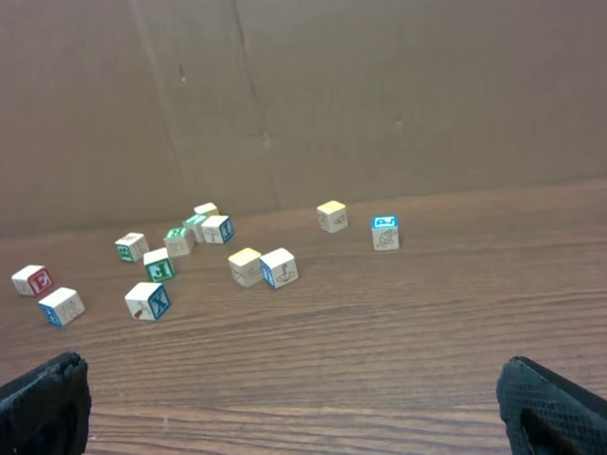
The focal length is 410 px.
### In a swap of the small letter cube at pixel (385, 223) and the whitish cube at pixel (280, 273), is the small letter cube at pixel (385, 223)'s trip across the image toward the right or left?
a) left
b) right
a)

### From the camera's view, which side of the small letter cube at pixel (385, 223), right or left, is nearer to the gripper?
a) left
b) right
a)

